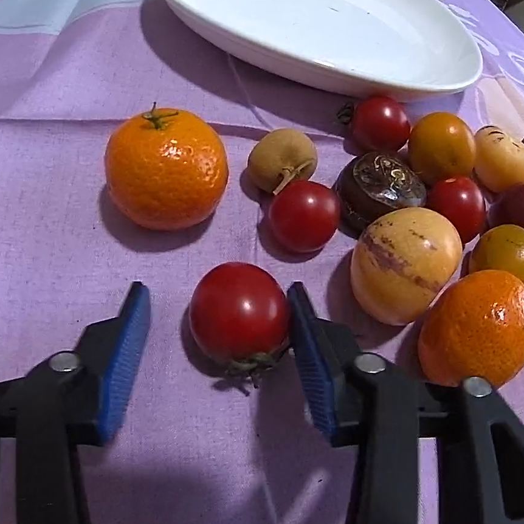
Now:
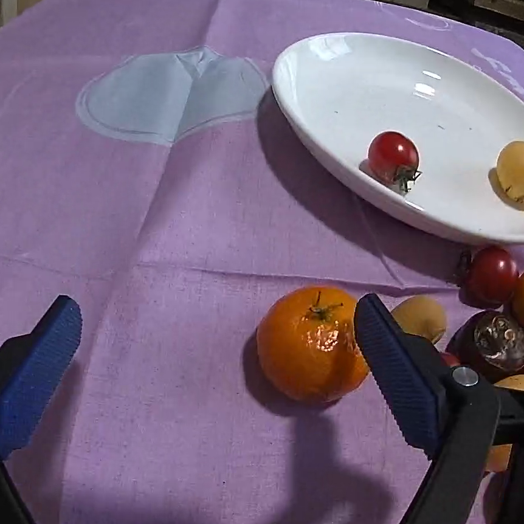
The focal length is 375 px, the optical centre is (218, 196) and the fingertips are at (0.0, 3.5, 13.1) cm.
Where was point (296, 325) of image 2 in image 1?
[131, 137]
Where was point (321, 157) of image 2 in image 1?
[194, 24]
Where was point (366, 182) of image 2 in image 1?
[237, 37]
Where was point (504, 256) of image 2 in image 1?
[392, 105]
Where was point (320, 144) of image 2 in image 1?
[193, 11]
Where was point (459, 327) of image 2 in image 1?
[339, 173]
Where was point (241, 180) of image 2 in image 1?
[116, 50]
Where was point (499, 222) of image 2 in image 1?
[384, 72]
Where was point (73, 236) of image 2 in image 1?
out of view
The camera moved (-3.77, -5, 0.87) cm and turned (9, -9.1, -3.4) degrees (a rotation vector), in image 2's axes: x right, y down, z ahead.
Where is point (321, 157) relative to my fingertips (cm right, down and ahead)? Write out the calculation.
Same point in image 1: (194, 24)
Lens distortion: too large to triangulate
Depth ≈ 20.1 cm
Right of the camera ≈ 5.7 cm
Down from the camera ≈ -2.1 cm
From the fingertips = (right, down, depth) - fingertips = (5.7, -2.1, 20.1) - (0.0, 3.5, 13.1) = (5.7, -5.6, 7.0) cm
Between the fingers? no
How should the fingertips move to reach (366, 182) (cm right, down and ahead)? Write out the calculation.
Same point in image 1: (237, 37)
Lens distortion: too large to triangulate
Depth ≈ 18.0 cm
Right of the camera ≈ 7.5 cm
Down from the camera ≈ -0.7 cm
From the fingertips = (right, down, depth) - fingertips = (7.5, -0.7, 18.0) - (0.0, 3.5, 13.1) = (7.5, -4.2, 4.9) cm
Between the fingers? no
